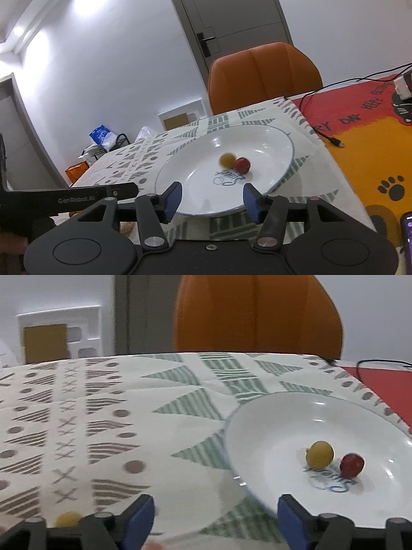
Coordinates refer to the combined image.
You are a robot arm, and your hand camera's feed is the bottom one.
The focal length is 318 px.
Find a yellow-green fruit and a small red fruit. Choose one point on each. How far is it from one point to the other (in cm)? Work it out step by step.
Yellow-green fruit: at (319, 453), depth ≈ 28.2 cm
Small red fruit: at (351, 465), depth ≈ 27.4 cm
Offset in the image plane ≈ 3.2 cm
Depth offset = 28.2 − 27.4 = 0.8 cm
Distance = √(offset in the image plane² + depth offset²) = √(3.2² + 0.8²) = 3.3 cm
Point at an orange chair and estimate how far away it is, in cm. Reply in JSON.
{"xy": [256, 308], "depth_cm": 77.6}
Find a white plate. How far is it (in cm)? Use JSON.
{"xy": [379, 447], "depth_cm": 30.8}
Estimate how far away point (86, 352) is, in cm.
154.9
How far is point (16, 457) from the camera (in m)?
0.257
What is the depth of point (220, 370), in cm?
46.1
